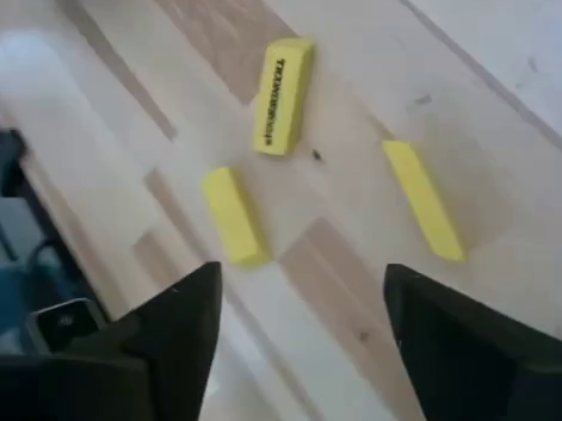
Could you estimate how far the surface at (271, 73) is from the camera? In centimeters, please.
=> about 19.7 centimeters
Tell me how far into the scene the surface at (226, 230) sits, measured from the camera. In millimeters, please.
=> about 218 millimeters
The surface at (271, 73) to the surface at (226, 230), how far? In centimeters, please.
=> about 8.8 centimeters
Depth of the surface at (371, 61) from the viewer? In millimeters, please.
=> about 185 millimeters
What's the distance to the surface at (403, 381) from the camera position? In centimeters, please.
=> about 19.0 centimeters
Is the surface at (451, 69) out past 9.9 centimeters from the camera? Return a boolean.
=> true
